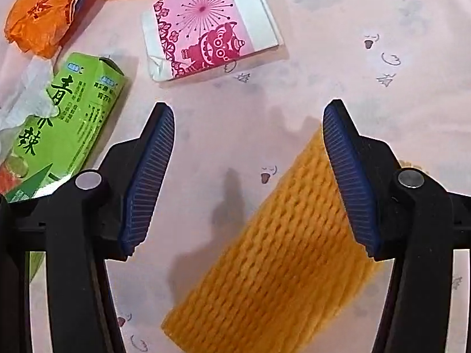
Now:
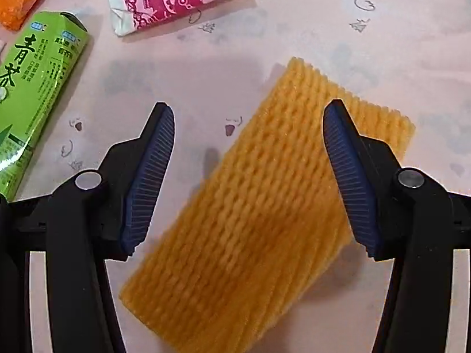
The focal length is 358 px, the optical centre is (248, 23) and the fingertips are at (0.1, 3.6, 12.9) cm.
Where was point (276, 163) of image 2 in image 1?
[310, 210]
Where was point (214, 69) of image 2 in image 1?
[250, 118]
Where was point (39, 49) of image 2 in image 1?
[77, 91]
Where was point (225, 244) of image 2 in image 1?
[262, 282]
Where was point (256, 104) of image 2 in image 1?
[291, 156]
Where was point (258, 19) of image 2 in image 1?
[291, 70]
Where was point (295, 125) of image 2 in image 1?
[327, 177]
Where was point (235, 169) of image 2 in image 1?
[272, 216]
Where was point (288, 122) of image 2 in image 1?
[322, 175]
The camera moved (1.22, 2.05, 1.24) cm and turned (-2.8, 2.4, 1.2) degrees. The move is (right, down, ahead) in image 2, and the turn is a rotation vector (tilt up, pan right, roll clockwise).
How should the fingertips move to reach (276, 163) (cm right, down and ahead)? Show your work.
Same point in image 1: (310, 210)
Lens distortion: too large to triangulate
Depth ≈ 13.5 cm
Right of the camera ≈ 1.1 cm
Down from the camera ≈ 5.6 cm
Offset = (right, down, depth) - fingertips = (1.1, 5.6, 13.5) - (0.1, 3.6, 12.9) = (1.0, 2.0, 0.6) cm
Between the fingers? no
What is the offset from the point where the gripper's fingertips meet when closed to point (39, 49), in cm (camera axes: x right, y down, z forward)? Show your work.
Same point in image 1: (77, 91)
Lens distortion: too large to triangulate
Depth ≈ 20.4 cm
Right of the camera ≈ -13.6 cm
Down from the camera ≈ 1.7 cm
Offset = (right, down, depth) - fingertips = (-13.6, 1.7, 20.4) - (0.1, 3.6, 12.9) = (-13.7, -1.9, 7.5) cm
Between the fingers? no
